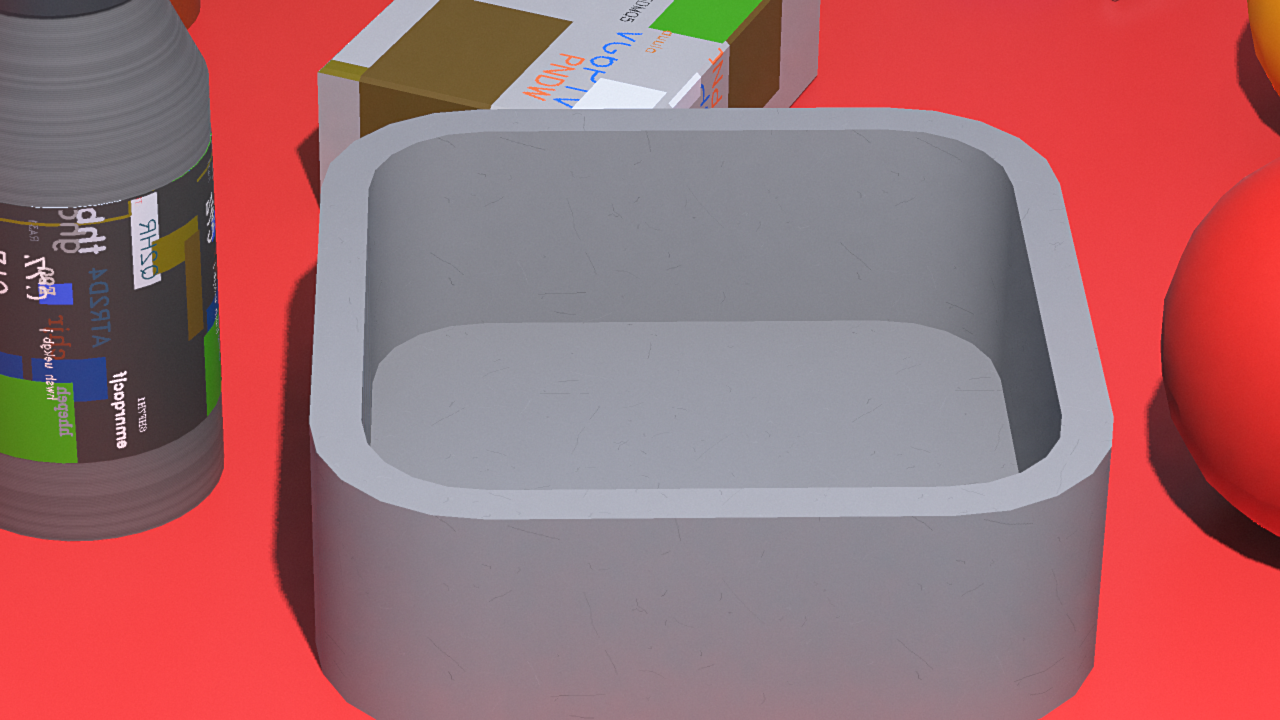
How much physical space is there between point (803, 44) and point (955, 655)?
204 millimetres

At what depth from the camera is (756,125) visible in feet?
2.519

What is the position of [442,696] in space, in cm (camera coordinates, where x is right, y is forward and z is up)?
(-3.0, 68.3, -5.0)

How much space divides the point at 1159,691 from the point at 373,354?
0.150 metres

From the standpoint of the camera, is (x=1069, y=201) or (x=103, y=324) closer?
(x=103, y=324)

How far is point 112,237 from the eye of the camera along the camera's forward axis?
2.308 ft

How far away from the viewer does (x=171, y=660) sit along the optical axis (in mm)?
703

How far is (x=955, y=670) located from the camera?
0.682 meters

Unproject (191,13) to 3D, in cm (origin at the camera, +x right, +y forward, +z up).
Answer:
(-8.7, 88.2, 6.7)

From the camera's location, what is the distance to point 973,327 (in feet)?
2.556

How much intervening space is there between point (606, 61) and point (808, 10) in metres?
0.059

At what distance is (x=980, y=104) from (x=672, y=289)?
10.4 cm

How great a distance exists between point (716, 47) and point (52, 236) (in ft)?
0.522

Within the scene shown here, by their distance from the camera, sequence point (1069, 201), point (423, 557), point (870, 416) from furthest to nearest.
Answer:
point (1069, 201) → point (870, 416) → point (423, 557)

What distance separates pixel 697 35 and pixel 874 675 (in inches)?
6.89

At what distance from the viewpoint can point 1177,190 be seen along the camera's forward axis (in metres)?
0.833

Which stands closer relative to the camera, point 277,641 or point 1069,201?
point 277,641

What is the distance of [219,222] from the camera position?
819 mm

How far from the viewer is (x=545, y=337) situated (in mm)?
781

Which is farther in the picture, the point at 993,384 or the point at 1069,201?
the point at 1069,201

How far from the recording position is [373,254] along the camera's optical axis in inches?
29.83

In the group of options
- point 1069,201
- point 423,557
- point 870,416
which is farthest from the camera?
point 1069,201

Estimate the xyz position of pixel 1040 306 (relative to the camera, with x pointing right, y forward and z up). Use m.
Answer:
(0.063, 0.719, 0.008)
